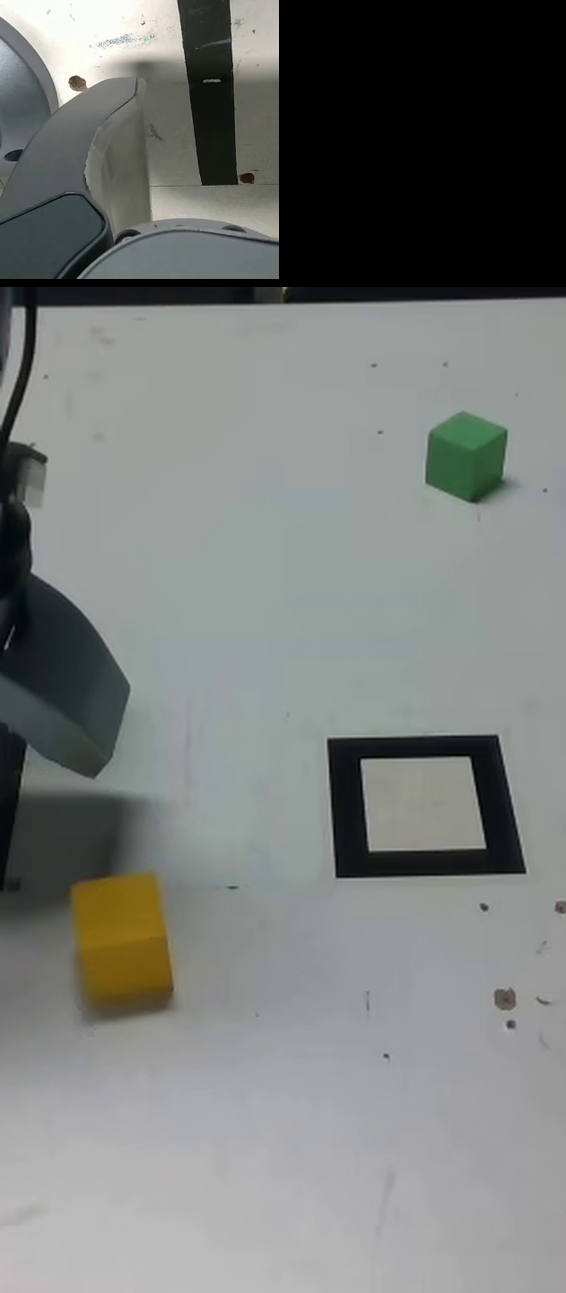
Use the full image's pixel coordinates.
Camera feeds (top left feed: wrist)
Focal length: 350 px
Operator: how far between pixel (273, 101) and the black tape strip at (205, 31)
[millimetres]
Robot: roughly 47 millimeters
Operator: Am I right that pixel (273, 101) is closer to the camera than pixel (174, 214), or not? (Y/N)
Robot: Y
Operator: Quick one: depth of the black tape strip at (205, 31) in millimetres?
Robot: roughly 141 millimeters
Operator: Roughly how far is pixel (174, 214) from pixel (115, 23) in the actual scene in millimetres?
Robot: roughly 127 millimeters
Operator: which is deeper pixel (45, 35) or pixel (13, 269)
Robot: pixel (45, 35)
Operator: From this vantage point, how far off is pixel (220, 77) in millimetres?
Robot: roughly 154 millimeters
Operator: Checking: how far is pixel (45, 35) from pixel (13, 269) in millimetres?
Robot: roughly 112 millimeters
